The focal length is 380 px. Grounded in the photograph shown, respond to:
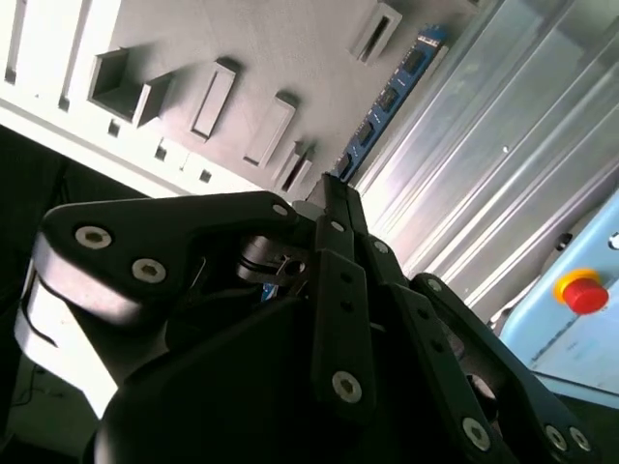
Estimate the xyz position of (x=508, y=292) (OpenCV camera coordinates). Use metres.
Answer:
(0.195, 0.062, 0.370)

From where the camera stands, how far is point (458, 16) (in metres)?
0.253

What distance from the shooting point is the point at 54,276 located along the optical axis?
0.070 meters

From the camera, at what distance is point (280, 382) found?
0.227 ft

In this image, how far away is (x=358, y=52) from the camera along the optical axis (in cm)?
24.2

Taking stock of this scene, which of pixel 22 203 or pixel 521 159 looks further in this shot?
pixel 22 203

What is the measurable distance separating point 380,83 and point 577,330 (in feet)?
0.934

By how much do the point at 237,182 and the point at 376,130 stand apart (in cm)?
18.3

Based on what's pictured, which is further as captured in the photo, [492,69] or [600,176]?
[600,176]

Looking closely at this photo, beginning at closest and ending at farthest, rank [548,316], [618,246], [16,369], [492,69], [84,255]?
[84,255]
[492,69]
[618,246]
[548,316]
[16,369]

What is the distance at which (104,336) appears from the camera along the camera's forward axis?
70 mm

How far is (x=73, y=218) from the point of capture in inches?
2.99

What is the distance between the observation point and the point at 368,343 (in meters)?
0.080

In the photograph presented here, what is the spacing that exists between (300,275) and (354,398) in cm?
5.4

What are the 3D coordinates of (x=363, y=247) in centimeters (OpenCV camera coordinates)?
(1.8, 0.6, 12.9)

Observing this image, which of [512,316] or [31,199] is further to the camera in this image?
[31,199]

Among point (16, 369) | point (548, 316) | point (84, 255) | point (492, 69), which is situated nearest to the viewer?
point (84, 255)

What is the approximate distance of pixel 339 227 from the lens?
0.426 ft

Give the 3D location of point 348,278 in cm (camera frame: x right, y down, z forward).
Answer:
(1.0, 1.3, 9.8)

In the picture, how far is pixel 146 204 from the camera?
90 mm

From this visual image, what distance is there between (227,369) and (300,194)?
0.259 meters

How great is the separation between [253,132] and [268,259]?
7.89 inches
